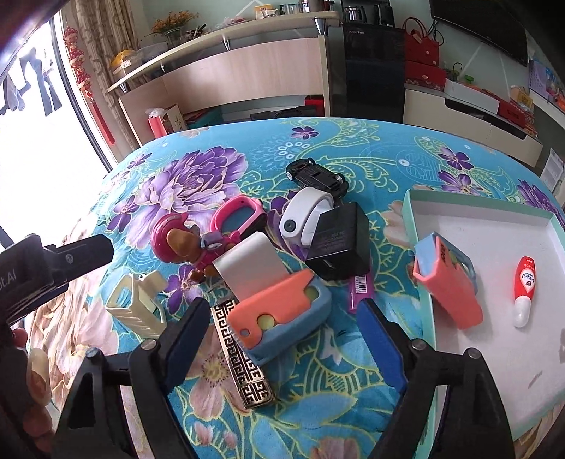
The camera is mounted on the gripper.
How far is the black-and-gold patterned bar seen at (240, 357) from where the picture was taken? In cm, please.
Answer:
It's 12.4 centimetres away.
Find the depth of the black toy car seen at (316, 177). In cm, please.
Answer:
20.9 centimetres from the camera.
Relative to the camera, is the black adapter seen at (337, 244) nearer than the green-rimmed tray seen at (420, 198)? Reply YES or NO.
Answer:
YES
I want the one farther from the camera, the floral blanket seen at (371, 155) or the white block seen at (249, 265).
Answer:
The floral blanket is more distant.
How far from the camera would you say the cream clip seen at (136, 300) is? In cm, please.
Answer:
Around 12.0 centimetres.
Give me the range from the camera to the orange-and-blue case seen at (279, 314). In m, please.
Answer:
It's 0.126 metres away.
